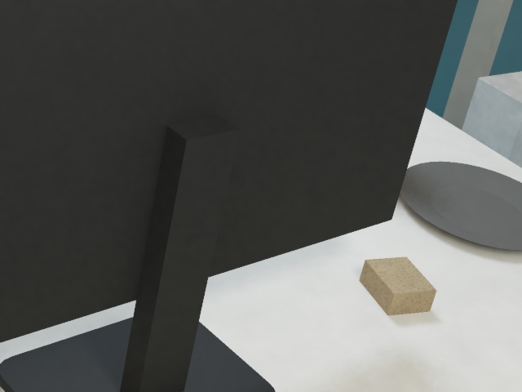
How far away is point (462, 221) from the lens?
1.42 meters

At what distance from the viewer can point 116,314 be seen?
110.5cm

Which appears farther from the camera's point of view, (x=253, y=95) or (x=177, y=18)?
(x=253, y=95)

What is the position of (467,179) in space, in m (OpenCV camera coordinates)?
(0.287, -0.023, 1.526)

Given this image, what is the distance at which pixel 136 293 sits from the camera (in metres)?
0.94

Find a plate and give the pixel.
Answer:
(467, 202)

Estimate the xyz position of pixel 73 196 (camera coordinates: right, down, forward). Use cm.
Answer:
(-14.1, 0.0, 83.0)

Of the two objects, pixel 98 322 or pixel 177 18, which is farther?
pixel 98 322

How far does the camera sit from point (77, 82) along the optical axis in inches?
30.59

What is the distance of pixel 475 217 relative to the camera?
1.44 m

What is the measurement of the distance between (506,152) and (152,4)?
2.43 meters

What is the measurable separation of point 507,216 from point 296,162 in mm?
554

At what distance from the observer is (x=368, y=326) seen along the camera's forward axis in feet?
3.86

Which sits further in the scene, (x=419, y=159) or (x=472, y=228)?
(x=419, y=159)

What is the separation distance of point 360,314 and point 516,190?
42.8cm

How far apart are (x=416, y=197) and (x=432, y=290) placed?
25.2 cm

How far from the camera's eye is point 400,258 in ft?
4.12

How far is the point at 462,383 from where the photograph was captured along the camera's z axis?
44.14 inches
